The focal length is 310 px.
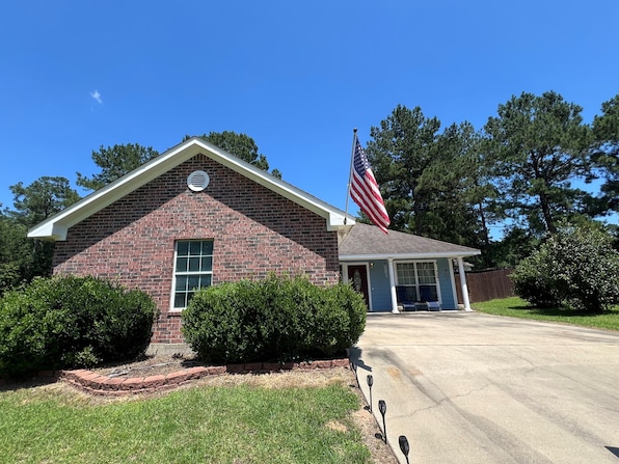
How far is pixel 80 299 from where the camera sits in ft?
19.2

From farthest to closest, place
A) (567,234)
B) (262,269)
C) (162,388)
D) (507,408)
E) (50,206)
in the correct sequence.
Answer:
(50,206) > (567,234) > (262,269) > (162,388) > (507,408)

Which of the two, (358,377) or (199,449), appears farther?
(358,377)

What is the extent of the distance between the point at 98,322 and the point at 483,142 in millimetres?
33572

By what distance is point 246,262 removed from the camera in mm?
7540

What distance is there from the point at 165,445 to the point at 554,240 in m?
15.8

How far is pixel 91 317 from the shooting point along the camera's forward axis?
19.2 feet

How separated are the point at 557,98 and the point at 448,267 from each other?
25.7 meters

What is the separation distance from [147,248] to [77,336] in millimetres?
2494

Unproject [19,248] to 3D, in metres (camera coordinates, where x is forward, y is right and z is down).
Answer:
(35.52, -33.06, 1.88)

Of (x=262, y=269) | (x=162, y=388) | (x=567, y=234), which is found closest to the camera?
(x=162, y=388)

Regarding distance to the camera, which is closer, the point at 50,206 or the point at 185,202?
the point at 185,202

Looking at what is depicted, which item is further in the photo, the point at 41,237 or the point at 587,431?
the point at 41,237

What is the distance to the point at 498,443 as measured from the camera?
3.31 meters

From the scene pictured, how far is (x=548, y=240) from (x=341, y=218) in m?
11.8

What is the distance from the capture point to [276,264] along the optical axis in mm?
7465

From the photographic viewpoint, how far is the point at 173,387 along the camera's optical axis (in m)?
5.03

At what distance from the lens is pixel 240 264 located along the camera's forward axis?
754cm

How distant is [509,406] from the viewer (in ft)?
13.7

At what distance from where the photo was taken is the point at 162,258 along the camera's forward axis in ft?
25.1

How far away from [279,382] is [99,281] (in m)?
4.49

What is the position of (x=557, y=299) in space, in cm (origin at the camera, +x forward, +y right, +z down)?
(1410, 1099, 299)

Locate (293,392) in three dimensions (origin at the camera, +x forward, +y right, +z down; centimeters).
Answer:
(460, -24, 234)
